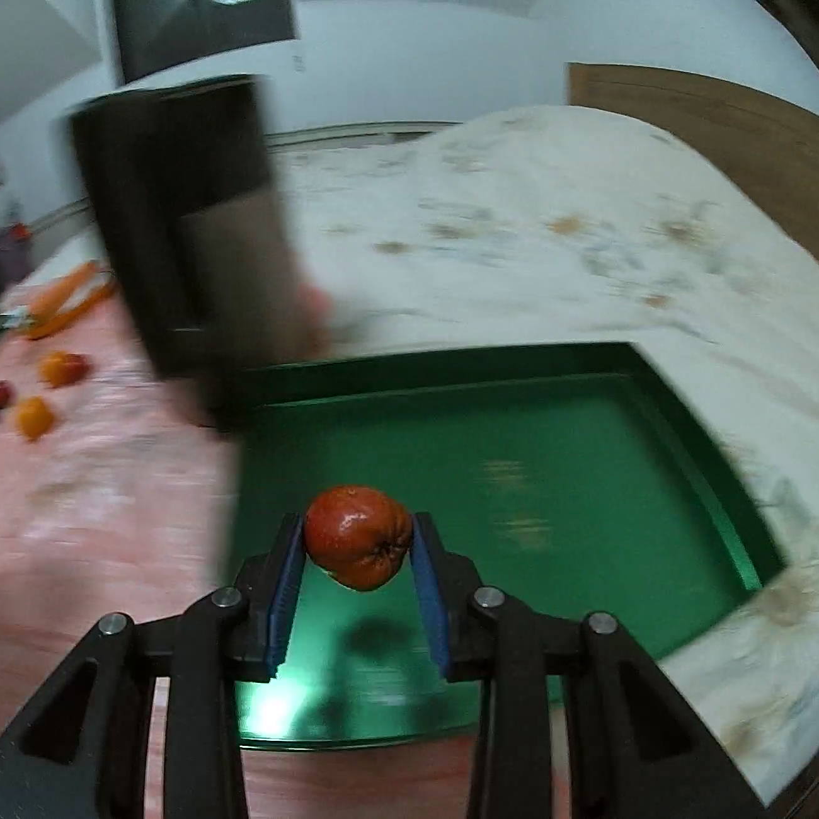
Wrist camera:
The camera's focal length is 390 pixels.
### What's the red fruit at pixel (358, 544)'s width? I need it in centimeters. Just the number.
3.1

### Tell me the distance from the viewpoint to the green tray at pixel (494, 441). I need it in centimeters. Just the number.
22.9

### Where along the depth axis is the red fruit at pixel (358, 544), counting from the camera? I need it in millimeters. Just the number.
100

